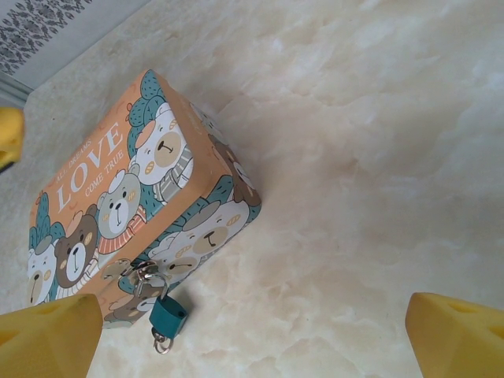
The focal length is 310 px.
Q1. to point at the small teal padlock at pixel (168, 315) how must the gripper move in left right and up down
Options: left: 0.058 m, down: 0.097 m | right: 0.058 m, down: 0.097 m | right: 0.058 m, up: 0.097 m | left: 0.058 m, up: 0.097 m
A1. left: 0.058 m, down: 0.097 m

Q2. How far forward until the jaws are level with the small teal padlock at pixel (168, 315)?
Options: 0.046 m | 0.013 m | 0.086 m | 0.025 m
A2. 0.086 m

